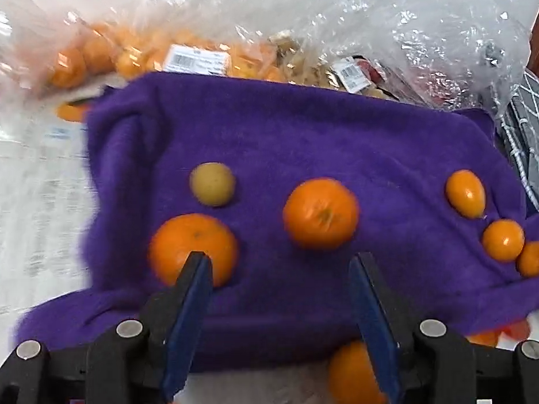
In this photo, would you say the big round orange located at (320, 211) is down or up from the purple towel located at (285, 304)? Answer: up
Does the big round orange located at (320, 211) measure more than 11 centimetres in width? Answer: no
